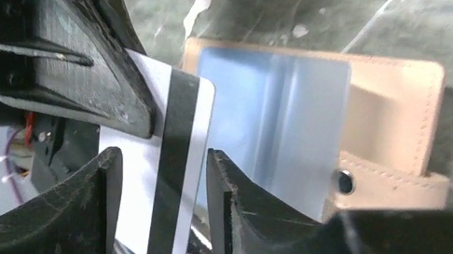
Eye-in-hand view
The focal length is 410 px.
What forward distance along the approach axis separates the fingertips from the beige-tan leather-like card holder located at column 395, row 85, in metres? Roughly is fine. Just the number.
0.03
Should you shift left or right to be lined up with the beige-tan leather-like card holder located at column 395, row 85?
right
